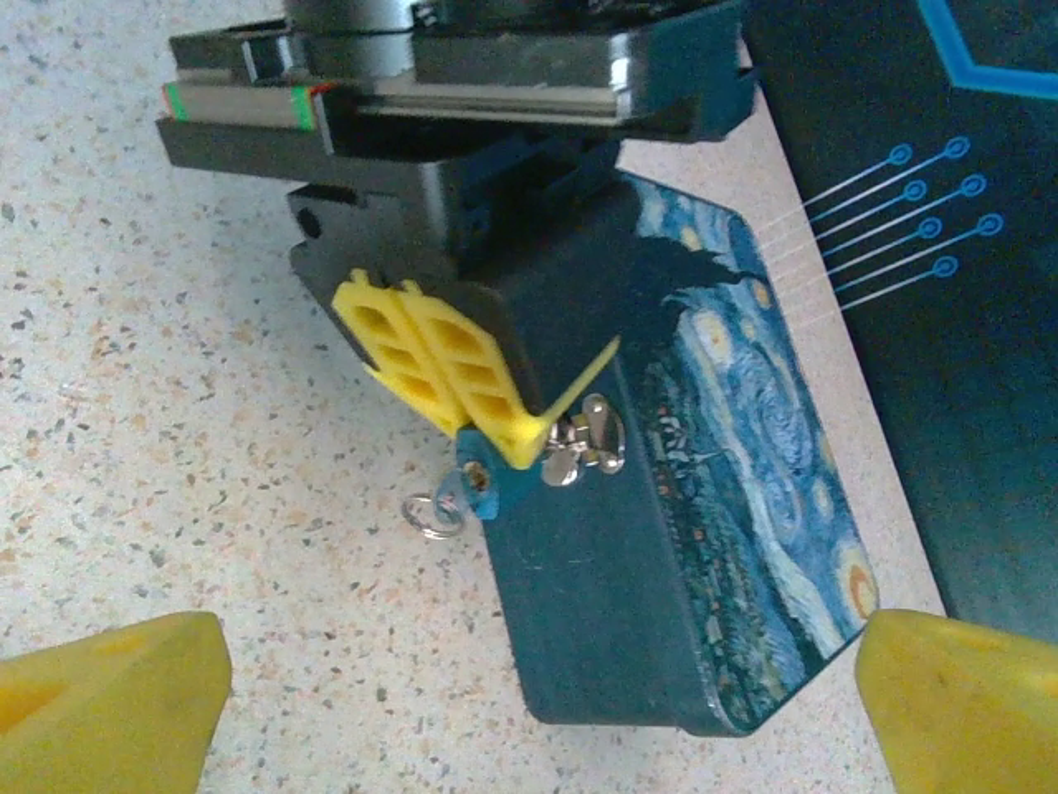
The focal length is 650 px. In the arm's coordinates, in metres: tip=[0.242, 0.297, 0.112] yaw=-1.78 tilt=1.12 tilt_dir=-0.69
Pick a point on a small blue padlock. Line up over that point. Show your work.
Small blue padlock: pixel (481, 477)
Where the gripper would land: (252, 680)
Gap right in the picture ≈ 0.027 m
Gap up in the picture ≈ 0.046 m
Picture right, in the arm's axes = (cos(yaw), sin(yaw)) = (cos(-1.78), sin(-1.78)) = (-0.208, -0.978)
Picture up, in the arm's axes = (-sin(yaw), cos(yaw)) = (0.978, -0.208)
Move = gap right × picture right + gap up × picture up = 0.027 × (-0.208, -0.978) + 0.046 × (0.978, -0.208) = (0.039, -0.036) m
Target = tip + move = (0.242, 0.297) + (0.039, -0.036) = (0.281, 0.261) m
Distance to move = √(0.039² + (-0.036)²) = 0.053 m
Lined up before moving (within 0.02 m)? 0.053 ≥ 0.02, so no
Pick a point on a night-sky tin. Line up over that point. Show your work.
Night-sky tin: pixel (728, 498)
Where the gripper would land: (252, 680)
Gap right in the picture ≈ 0.104 m
Gap up in the picture ≈ 0.051 m
Picture right, in the arm's axes = (cos(yaw), sin(yaw)) = (cos(-1.78), sin(-1.78)) = (-0.208, -0.978)
Picture up, in the arm's axes = (-sin(yaw), cos(yaw)) = (0.978, -0.208)
Move = gap right × picture right + gap up × picture up = 0.104 × (-0.208, -0.978) + 0.051 × (0.978, -0.208) = (0.028, -0.112) m
Target = tip + move = (0.242, 0.297) + (0.028, -0.112) = (0.270, 0.185) m
Distance to move = √(0.028² + (-0.112)²) = 0.115 m
Lined up before moving (within 0.02 m)? 0.115 ≥ 0.02, so no
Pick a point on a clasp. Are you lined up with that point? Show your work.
Clasp: pixel (579, 449)
Where the gripper would land: (252, 680)
Gap right in the picture ≈ 0.060 m
Gap up in the picture ≈ 0.061 m
Picture right, in the arm's axes = (cos(yaw), sin(yaw)) = (cos(-1.78), sin(-1.78)) = (-0.208, -0.978)
Picture up, in the arm's axes = (-sin(yaw), cos(yaw)) = (0.978, -0.208)
Move = gap right × picture right + gap up × picture up = 0.060 × (-0.208, -0.978) + 0.061 × (0.978, -0.208) = (0.047, -0.071) m
Target = tip + move = (0.242, 0.297) + (0.047, -0.071) = (0.289, 0.226) m
Distance to move = √(0.047² + (-0.071)²) = 0.085 m
Lined up (within 0.02 m)? 0.085 ≥ 0.02, so no
